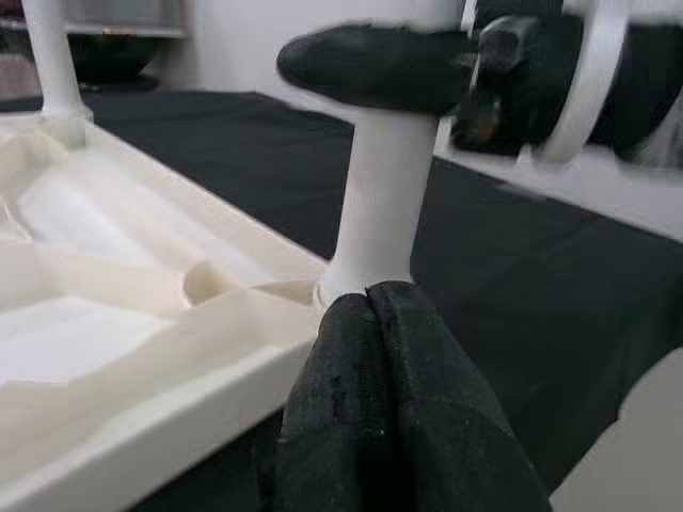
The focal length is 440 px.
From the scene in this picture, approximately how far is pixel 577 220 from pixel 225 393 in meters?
0.48

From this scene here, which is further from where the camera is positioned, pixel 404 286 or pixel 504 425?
pixel 404 286

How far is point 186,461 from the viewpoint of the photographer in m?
0.15

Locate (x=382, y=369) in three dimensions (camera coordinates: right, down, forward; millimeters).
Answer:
(6, 18, 67)

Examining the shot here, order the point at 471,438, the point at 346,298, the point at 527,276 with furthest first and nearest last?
the point at 527,276, the point at 346,298, the point at 471,438

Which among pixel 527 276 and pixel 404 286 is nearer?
pixel 404 286

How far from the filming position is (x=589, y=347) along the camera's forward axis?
0.996ft

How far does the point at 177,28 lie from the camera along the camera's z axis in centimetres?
98.3

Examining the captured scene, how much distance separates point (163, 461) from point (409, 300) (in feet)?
0.36

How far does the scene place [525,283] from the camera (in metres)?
0.36

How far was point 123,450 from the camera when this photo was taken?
0.14 m

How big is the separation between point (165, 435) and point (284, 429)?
100mm

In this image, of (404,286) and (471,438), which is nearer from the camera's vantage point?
(471,438)

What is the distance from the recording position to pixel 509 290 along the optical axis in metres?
0.34

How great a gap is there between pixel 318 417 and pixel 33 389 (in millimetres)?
135

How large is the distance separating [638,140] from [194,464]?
20.8 cm

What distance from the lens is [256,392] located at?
0.562 ft

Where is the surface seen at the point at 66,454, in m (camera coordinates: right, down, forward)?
(-0.089, 0.064, 0.139)

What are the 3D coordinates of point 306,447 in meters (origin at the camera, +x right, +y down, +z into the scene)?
(-0.005, 0.027, 0.060)

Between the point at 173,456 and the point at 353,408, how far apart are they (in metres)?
0.11

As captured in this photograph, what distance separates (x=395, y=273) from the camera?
210 mm

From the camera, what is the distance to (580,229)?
0.49m

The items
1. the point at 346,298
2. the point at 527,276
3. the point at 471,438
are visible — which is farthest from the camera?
the point at 527,276
